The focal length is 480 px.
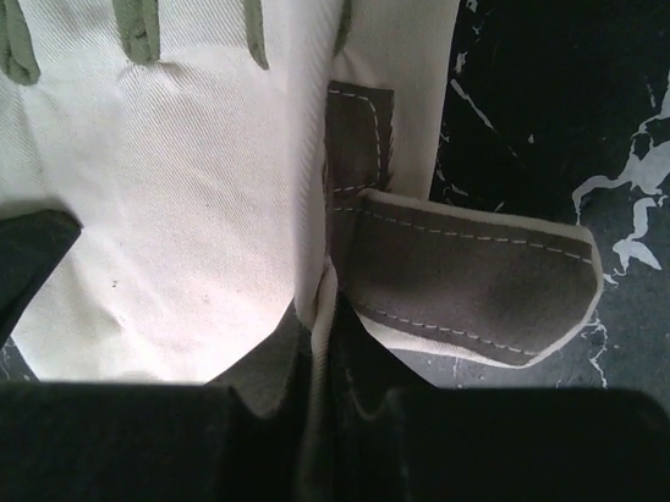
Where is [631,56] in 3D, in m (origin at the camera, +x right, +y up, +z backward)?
(0.070, 0.046, -0.111)

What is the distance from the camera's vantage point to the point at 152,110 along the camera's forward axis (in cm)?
12.7

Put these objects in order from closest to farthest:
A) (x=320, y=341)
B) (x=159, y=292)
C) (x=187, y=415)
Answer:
(x=187, y=415), (x=320, y=341), (x=159, y=292)

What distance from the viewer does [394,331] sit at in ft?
0.473

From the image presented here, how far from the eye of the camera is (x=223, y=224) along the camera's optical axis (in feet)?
0.462

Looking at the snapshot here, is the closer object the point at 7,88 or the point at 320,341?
the point at 320,341

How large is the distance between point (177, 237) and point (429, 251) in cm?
7.5

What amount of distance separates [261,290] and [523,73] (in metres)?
0.097

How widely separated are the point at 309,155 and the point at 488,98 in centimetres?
5.4

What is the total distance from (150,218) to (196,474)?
126 mm

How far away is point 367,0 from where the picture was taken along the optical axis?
115mm

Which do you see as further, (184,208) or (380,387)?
(184,208)

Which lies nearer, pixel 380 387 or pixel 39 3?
pixel 380 387

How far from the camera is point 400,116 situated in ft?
0.433

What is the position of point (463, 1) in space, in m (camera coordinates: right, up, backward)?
(0.032, 0.062, -0.117)

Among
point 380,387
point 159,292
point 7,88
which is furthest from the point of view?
point 159,292

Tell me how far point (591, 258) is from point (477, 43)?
6.1 cm

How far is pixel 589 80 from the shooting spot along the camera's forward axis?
11.6cm

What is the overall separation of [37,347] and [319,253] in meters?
0.126

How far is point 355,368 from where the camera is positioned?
0.086 m

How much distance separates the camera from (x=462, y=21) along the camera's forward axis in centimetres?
11.9

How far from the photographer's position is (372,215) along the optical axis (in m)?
0.138

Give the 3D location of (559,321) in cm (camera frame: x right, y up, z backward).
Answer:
(5.6, -1.8, -12.1)
